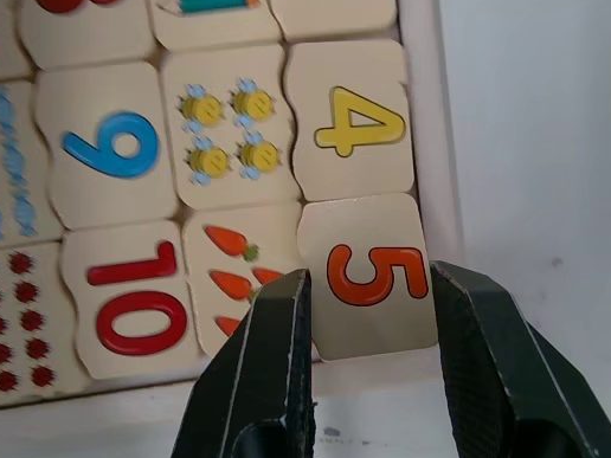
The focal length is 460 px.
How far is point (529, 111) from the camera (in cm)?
11.2
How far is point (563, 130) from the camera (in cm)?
11.3
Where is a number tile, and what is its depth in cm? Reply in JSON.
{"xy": [362, 245], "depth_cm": 10.8}
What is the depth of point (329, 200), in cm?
10.8
